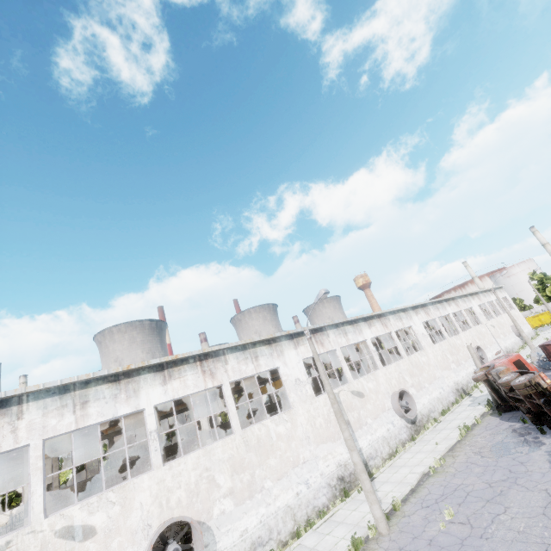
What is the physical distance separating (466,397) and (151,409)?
2826cm

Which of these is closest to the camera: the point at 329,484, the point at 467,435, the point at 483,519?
the point at 483,519

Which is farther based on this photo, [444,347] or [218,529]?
[444,347]

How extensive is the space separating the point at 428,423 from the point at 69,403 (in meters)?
25.1

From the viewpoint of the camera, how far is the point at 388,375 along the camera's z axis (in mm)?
23219

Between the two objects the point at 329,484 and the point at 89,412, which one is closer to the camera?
the point at 89,412

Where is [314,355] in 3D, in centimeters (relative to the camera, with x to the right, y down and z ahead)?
(204, 414, 1432)

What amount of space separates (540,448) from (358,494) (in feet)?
30.9

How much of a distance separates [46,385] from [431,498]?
17619mm

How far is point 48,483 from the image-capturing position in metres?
20.6

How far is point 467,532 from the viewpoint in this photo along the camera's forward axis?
32.4 feet

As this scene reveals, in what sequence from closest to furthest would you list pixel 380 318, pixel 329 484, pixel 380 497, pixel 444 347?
1. pixel 380 497
2. pixel 329 484
3. pixel 380 318
4. pixel 444 347

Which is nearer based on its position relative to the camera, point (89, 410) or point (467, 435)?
point (89, 410)

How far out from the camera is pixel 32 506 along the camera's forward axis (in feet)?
32.3

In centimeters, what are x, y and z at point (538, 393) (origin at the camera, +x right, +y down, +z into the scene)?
(1428, 638, 1496)

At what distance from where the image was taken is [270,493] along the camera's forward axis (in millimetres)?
14094

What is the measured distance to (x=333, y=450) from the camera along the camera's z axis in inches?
674

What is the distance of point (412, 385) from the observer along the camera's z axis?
24.2m

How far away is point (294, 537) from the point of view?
44.8 ft

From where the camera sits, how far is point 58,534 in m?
9.86

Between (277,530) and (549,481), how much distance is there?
1185 cm

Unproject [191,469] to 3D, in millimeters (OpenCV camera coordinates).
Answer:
(-3916, 9056, 12852)

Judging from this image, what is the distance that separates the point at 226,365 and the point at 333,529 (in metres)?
9.40
